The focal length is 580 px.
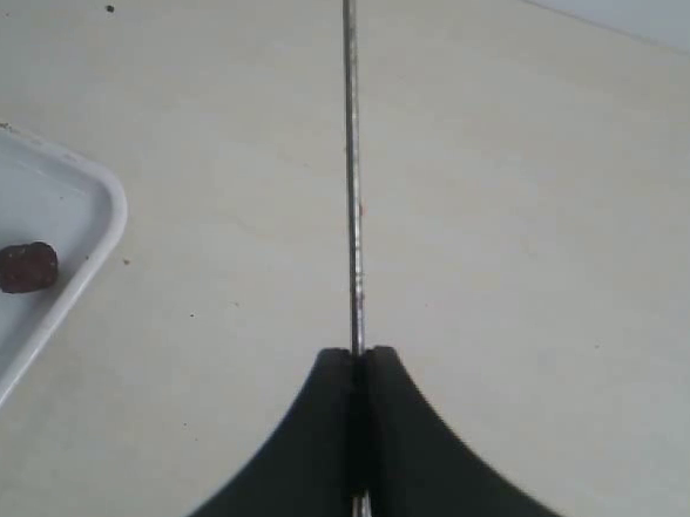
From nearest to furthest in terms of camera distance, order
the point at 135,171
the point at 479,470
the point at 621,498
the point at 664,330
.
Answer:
1. the point at 479,470
2. the point at 621,498
3. the point at 664,330
4. the point at 135,171

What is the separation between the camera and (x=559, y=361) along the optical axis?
263 millimetres

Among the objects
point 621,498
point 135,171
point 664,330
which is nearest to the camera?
point 621,498

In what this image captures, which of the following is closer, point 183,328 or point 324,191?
point 183,328

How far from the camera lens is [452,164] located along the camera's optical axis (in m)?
0.300

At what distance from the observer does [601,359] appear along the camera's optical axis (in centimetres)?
26.4

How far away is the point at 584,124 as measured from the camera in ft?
1.014

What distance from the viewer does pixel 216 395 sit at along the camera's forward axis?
256 millimetres

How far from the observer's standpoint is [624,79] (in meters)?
0.320

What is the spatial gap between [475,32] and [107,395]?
0.272 meters

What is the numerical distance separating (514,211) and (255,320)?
139 millimetres

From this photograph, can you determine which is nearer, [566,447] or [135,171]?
[566,447]

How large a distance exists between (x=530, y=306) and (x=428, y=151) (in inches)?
3.72

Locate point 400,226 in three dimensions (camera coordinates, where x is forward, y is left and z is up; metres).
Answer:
(0.286, -0.028, 0.016)

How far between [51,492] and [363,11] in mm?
290

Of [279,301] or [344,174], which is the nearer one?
[279,301]

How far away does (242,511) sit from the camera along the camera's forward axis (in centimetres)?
6.7

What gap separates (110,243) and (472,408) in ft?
0.592

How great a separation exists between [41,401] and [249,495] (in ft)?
0.724

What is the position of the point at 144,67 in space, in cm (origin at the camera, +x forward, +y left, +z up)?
(31.9, 11.1, 10.6)

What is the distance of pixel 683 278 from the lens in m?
0.278

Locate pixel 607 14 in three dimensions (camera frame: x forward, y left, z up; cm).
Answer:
(32.6, -15.0, 13.9)

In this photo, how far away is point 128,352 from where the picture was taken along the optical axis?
262 mm
